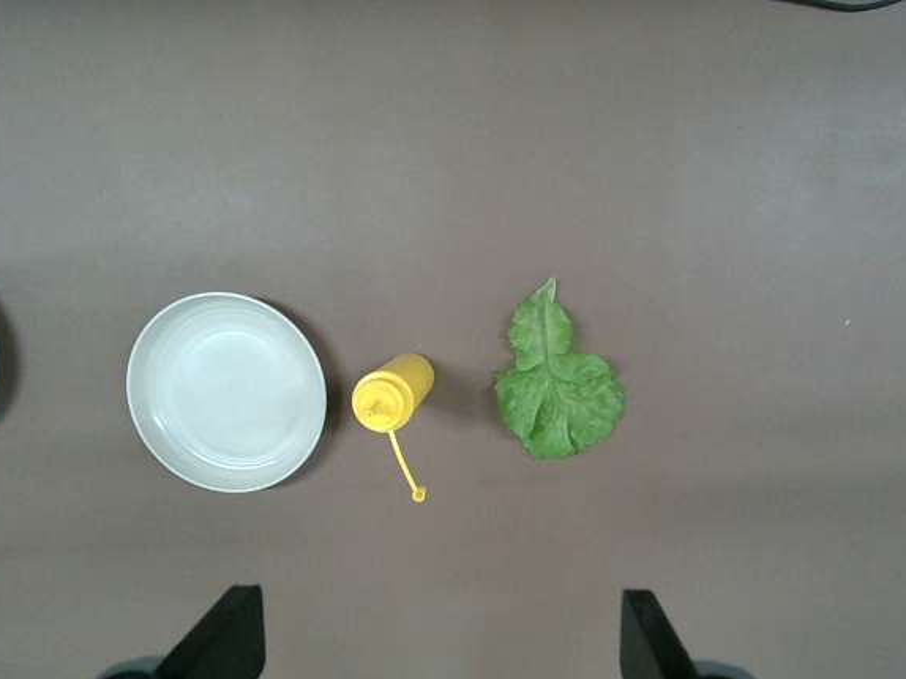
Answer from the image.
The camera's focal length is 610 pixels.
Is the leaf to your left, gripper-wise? no
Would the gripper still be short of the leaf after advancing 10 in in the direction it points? yes
